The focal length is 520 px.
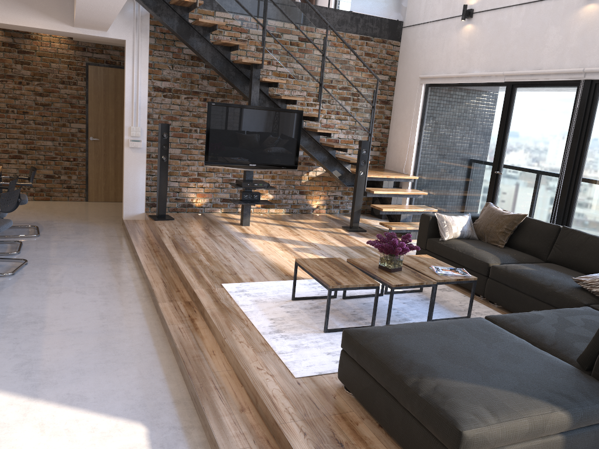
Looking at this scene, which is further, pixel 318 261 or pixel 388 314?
pixel 318 261

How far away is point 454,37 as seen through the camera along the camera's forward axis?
674cm

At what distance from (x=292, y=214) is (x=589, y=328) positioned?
501 cm

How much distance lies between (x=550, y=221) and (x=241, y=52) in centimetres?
437

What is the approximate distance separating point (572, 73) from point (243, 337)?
419cm

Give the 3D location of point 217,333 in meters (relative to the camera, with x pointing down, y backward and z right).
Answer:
(0.69, -3.55, -0.56)

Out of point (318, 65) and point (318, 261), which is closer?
point (318, 261)

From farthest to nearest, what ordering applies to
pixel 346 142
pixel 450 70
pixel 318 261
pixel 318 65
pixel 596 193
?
pixel 346 142
pixel 450 70
pixel 318 65
pixel 596 193
pixel 318 261

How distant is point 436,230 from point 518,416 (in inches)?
132

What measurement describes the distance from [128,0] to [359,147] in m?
3.36

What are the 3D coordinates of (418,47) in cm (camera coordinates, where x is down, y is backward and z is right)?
(-266, -743, 171)

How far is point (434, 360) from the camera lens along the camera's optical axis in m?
2.51

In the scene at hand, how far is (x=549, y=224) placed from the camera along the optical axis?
490cm

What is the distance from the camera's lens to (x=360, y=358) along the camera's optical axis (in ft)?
8.83

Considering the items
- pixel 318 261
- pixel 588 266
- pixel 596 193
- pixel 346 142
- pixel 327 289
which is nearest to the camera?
pixel 327 289

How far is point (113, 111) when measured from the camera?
8.10 m

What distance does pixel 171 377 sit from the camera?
325 cm

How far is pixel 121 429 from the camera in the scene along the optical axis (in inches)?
107

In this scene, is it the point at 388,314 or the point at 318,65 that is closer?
the point at 388,314

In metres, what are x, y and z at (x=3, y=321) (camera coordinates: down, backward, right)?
(0.65, -3.82, -2.18)

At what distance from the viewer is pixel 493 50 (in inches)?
241

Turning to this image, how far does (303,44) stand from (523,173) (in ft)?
9.77

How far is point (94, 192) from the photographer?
8.28 m
